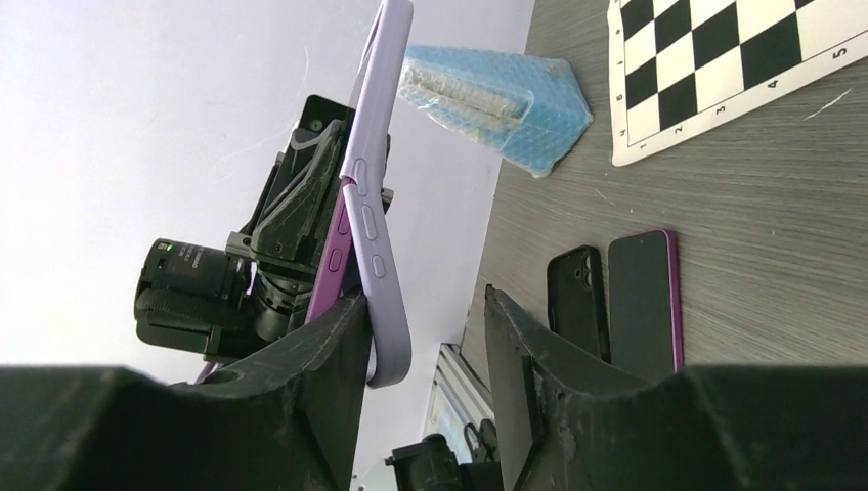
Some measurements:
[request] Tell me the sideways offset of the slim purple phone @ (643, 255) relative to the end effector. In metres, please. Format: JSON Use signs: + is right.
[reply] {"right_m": 0.176}
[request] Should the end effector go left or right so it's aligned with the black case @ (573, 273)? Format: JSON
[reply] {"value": "right"}
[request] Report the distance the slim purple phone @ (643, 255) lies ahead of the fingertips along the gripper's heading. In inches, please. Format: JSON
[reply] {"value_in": 5.8}
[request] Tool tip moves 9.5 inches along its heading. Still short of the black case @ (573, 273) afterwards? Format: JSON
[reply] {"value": false}
